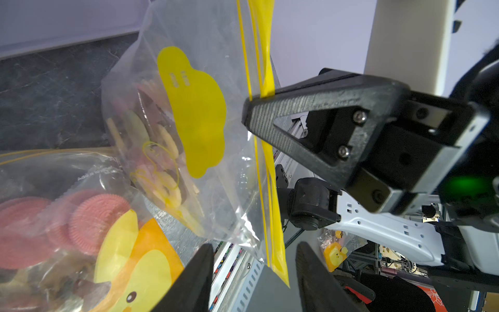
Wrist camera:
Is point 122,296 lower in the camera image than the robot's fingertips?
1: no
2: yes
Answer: 2
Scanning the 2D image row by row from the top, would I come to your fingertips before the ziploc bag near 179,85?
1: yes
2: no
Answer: 2
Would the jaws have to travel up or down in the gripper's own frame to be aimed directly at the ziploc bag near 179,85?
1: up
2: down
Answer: 1
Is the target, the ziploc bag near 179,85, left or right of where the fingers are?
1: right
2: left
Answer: 2
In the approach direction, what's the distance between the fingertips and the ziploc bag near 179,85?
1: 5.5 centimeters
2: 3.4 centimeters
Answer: 1
